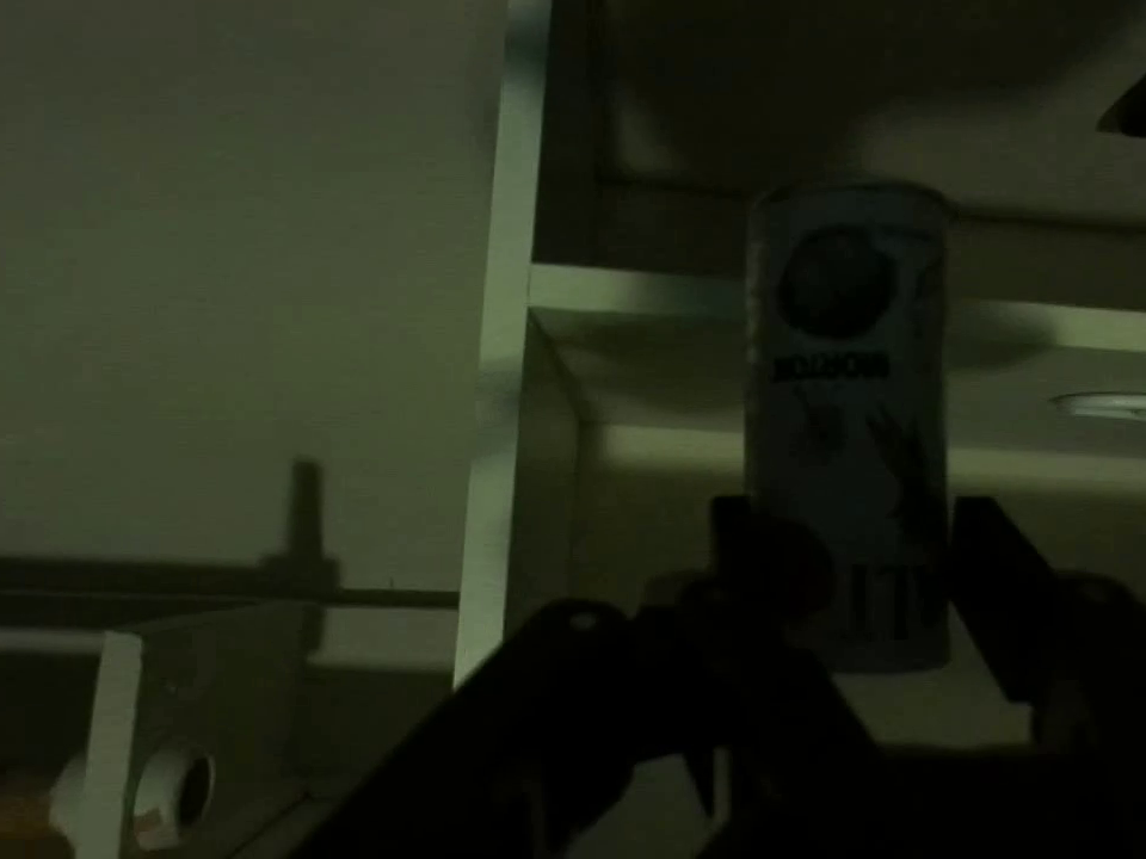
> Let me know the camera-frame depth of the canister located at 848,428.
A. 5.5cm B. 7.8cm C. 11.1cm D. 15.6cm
D.
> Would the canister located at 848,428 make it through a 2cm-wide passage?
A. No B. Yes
A.
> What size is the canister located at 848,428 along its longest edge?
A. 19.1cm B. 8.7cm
B.
